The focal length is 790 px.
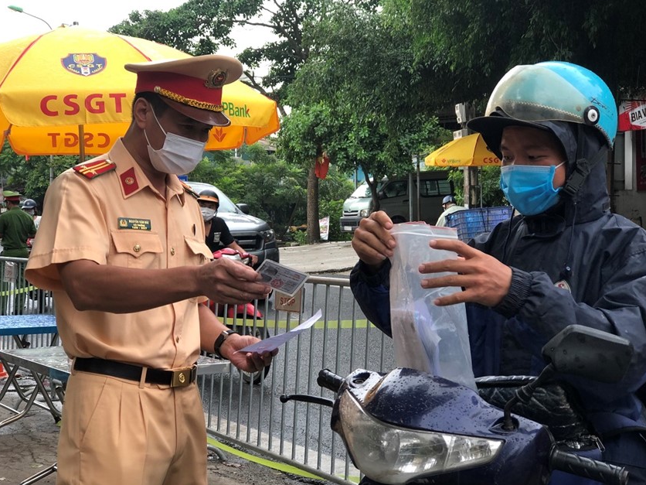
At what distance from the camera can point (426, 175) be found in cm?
2661

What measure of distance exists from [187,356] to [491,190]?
18.9 meters

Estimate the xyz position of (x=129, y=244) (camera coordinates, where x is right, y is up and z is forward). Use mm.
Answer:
(-611, -7, 2510)

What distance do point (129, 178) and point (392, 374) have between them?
1233mm

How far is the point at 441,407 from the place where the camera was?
1674 millimetres

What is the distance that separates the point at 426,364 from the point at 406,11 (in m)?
12.3

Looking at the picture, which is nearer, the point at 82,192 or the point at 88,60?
the point at 82,192

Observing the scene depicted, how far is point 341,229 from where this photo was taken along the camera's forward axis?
30557mm

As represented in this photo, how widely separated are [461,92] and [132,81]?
10.4 metres

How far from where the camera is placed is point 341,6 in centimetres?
1654

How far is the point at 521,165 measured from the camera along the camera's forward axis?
2289 millimetres

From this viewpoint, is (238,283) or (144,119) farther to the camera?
(144,119)

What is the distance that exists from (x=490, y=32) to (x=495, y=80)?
174cm

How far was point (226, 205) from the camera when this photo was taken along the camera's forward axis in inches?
583

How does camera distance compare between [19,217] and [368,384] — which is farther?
[19,217]

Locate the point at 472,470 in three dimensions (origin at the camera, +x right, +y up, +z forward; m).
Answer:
(0.30, -0.46, 1.59)

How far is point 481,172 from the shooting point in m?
21.7

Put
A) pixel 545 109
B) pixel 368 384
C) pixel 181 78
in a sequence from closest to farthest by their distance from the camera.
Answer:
pixel 368 384 < pixel 545 109 < pixel 181 78

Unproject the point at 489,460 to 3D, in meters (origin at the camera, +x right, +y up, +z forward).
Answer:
(0.33, -0.43, 1.58)

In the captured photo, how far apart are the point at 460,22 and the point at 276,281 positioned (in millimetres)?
10800

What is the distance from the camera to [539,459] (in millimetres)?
1617

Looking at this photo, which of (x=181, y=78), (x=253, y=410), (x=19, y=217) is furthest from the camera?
(x=19, y=217)

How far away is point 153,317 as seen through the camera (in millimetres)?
2539
